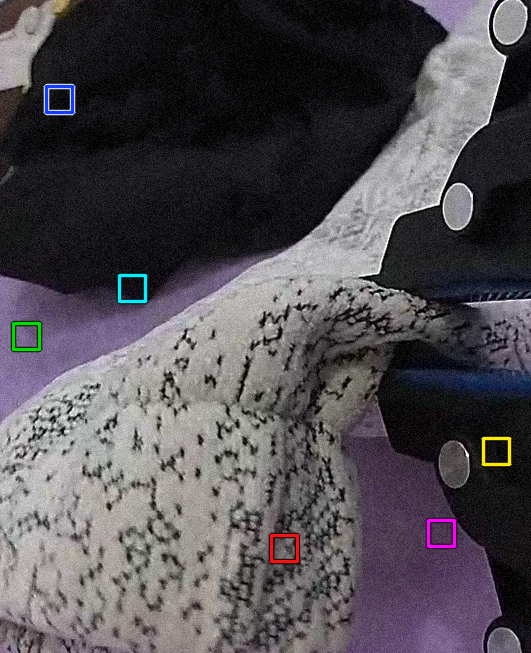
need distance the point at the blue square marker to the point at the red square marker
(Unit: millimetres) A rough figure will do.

529 millimeters

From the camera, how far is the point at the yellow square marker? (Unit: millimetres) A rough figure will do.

74 millimeters

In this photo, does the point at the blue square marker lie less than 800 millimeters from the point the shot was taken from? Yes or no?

yes

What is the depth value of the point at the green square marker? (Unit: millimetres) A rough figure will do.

519 millimeters

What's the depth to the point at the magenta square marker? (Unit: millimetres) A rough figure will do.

235 millimeters

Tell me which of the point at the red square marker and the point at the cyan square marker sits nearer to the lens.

the point at the red square marker

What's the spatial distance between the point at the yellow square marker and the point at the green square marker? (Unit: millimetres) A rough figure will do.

509 millimeters

